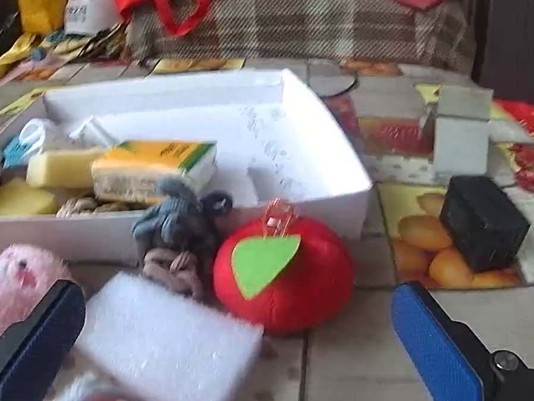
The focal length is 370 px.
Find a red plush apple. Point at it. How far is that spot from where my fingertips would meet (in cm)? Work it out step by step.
Where the fingertips would meet: at (240, 276), depth ~ 12.9 cm
Red plush apple: at (307, 265), depth ~ 15.7 cm
Forward = object depth - fingertip depth = 15.7 - 12.9 = 2.8 cm
Right of the fingertips ~ 3.0 cm
Down from the fingertips ~ 0.3 cm
Distance = sqrt(forward**2 + right**2 + down**2) = sqrt(2.8**2 + 3.0**2 + 0.3**2) = 4.1 cm
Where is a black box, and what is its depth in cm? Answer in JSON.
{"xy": [485, 225], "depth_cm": 18.4}
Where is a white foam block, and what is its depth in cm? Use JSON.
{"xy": [184, 356], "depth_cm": 14.7}
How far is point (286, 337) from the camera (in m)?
0.17
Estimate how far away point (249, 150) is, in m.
0.33
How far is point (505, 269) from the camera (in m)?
0.19
